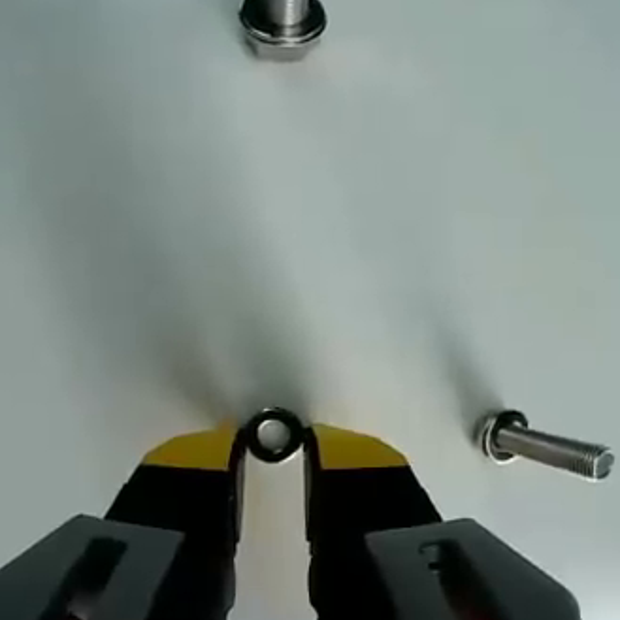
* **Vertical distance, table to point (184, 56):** 0.0 centimeters
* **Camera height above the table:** 13.8 centimeters
